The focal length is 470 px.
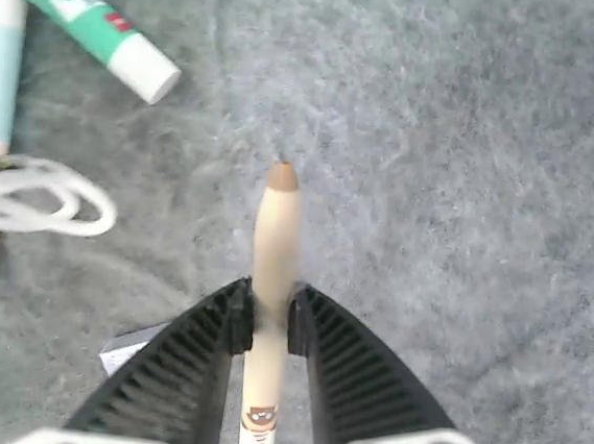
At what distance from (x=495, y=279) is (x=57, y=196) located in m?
0.217

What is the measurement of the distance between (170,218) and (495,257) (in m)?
0.159

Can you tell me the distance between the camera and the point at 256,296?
12.9 centimetres

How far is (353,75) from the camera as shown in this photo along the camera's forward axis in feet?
0.690

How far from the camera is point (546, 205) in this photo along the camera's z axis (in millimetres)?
221

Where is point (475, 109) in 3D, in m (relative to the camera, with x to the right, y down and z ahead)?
(0.081, -0.051, 0.212)

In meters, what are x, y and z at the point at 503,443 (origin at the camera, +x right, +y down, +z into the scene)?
(0.111, 0.119, 0.252)

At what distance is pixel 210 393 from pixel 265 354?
0.041m

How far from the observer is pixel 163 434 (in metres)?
0.081

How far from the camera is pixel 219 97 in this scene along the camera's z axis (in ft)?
0.706

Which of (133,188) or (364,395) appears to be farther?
(133,188)

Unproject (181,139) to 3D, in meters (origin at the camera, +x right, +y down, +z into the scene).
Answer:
(-0.054, -0.039, 0.221)

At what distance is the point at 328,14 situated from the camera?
0.205 metres

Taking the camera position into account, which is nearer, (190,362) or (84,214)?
(190,362)

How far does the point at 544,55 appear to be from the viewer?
0.205 m

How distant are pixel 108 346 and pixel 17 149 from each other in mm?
107

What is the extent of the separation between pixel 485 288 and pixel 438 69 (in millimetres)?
108

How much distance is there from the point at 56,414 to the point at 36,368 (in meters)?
0.029

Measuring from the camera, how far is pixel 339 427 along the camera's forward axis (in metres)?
0.085

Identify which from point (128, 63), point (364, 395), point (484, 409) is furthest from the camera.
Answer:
point (484, 409)

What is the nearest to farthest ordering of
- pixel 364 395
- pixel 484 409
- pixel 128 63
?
pixel 364 395
pixel 128 63
pixel 484 409

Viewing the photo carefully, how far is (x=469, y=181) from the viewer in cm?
22.0
